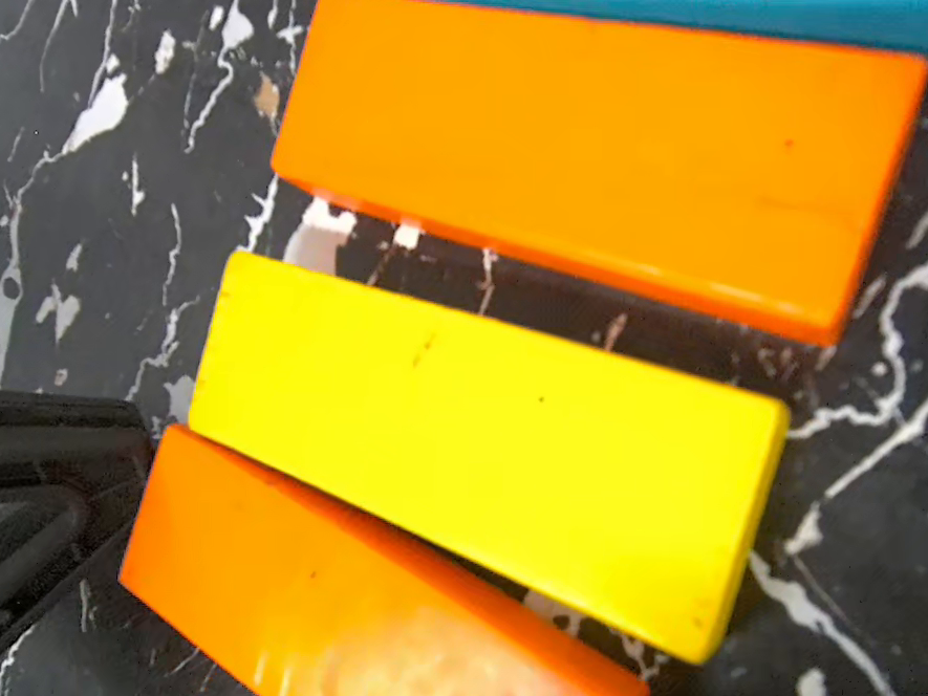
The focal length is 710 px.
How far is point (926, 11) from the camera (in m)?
0.075
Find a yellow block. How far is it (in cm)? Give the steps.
Position in the image: (567, 462)
Edge pixels: (445, 547), (513, 327)
Size in the image = sqrt((513 - 445)**2 + (547 - 327)**2) = 230 px
Real size ~ 2.8 cm
Distance from the camera = focal length * real size / size in the image = 710 * 2.8 / 230 = 8.6 cm
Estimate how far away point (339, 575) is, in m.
0.098
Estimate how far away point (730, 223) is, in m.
0.081
